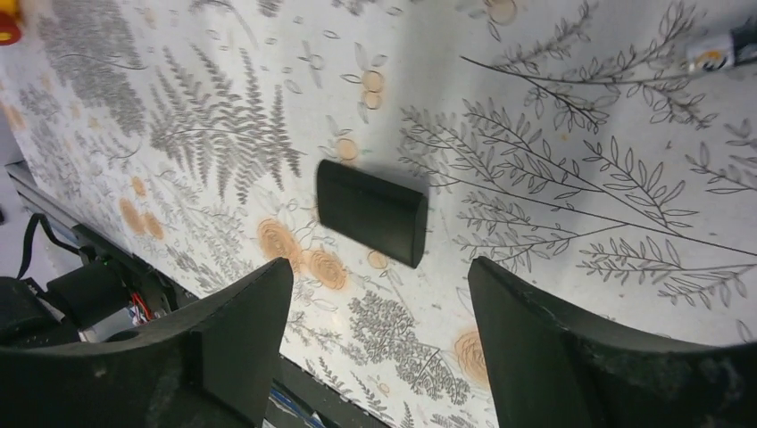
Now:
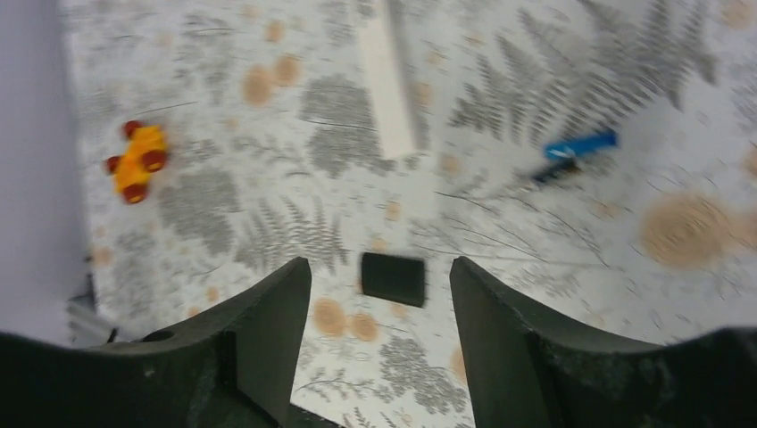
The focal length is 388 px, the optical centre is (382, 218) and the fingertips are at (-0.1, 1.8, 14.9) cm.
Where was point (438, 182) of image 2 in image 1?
[468, 33]
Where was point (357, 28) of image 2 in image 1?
out of view
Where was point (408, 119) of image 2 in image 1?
out of view
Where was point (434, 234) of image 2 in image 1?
[447, 144]
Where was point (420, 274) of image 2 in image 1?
[415, 214]
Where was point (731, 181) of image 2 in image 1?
out of view
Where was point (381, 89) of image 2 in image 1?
out of view
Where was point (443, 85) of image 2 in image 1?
out of view
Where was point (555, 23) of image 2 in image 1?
out of view
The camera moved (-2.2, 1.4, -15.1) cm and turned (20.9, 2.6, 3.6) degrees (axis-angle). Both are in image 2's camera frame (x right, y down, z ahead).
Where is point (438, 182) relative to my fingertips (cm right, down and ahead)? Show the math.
In image 1: (468, 33)
Lens distortion: small
Corrected for the turn = (468, 33) rotated by (-20.9, -2.6, -3.6) degrees = (436, 184)
Shift in x = 436 − 438 = -2 px, too small to triangulate
Depth ≈ 30.2 cm
Right of the camera = (x − centre x) × depth ÷ focal length = (438 − 382) × 30.2 ÷ 388 = 4.4 cm
Down from the camera = (y − centre y) × depth ÷ focal length = (182 − 218) × 30.2 ÷ 388 = -2.8 cm
Offset = (right, down, depth) − fingertips = (4.4, -2.8, 30.2) − (-0.1, 1.8, 14.9) = (4.5, -4.6, 15.3) cm
Would closing now pinch that exact spot? no
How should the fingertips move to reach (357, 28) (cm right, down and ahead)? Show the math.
In image 1: out of view, so can't triangulate
Depth ≈ 28.9 cm
Right of the camera ≈ -1.9 cm
Down from the camera ≈ -14.3 cm
Offset = (right, down, depth) − fingertips = (-1.9, -14.3, 28.9) − (-0.1, 1.8, 14.9) = (-1.8, -16.1, 14.0) cm
Would closing now pinch that exact spot? no
